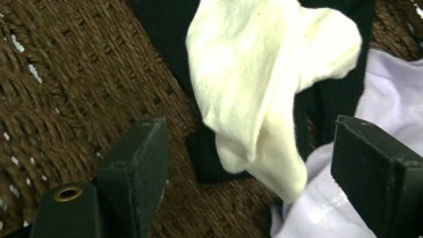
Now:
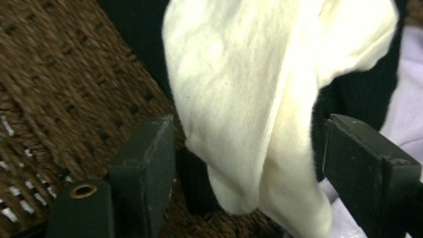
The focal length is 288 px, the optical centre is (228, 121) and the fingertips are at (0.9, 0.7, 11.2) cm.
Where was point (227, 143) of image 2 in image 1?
[235, 116]
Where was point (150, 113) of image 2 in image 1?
[169, 104]
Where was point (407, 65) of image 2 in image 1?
[373, 78]
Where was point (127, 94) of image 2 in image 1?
[153, 88]
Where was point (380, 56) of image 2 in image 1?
[349, 68]
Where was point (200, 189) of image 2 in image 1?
[208, 163]
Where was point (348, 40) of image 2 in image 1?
[324, 54]
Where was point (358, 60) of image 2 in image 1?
[333, 69]
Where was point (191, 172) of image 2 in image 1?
[201, 149]
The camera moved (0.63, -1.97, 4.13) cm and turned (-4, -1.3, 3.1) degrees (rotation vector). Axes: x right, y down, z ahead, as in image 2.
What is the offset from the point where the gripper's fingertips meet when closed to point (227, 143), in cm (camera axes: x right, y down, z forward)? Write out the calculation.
Match in image 1: (235, 116)
Lens distortion: small
Corrected for the turn = (235, 116) rotated by (4, 1.3, -3.1) degrees = (241, 95)
Shift in y = 95 - 143 = -48 px
Pixels from centre = 95 - 121 = -26 px
Depth = (focal length * move down - pixels from centre * move ahead) / shift = (288 * (-1.97) - (-26) * 4.13) / (-48) = (-567.36 - (-107.38)) / (-48) = -459.98 / (-48) = 9.6 cm
Right of the camera = (x - centre x) * depth / focal length = (227 - 228) * 9.6 / 288 = 0.0 cm
Down from the camera = (y - centre y) * depth / focal length = (143 - 121) * 9.6 / 288 = 0.7 cm
Offset = (right, down, depth) - fingertips = (0.0, 0.7, 9.6) - (0.9, 0.7, 11.2) = (-0.9, 0.0, -1.6) cm
Would closing now pinch that exact spot? yes
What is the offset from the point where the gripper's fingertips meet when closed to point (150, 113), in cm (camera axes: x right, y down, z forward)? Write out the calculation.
Match in image 1: (169, 104)
Lens distortion: small
Corrected for the turn = (169, 104) rotated by (4, 1.3, -3.1) degrees = (174, 87)
Shift in y = 87 - 113 = -26 px
Pixels from centre = 87 - 121 = -34 px
Depth = (focal length * move down - pixels from centre * move ahead) / shift = (288 * (-1.97) - (-34) * 4.13) / (-26) = (-567.36 - (-140.42)) / (-26) = -426.94 / (-26) = 16.4 cm
Right of the camera = (x - centre x) * depth / focal length = (150 - 228) * 16.4 / 288 = -4.4 cm
Down from the camera = (y - centre y) * depth / focal length = (113 - 121) * 16.4 / 288 = -0.5 cm
Offset = (right, down, depth) - fingertips = (-4.4, -0.5, 16.4) - (0.9, 0.7, 11.2) = (-5.3, -1.2, 5.2) cm
Would closing now pinch that exact spot? no
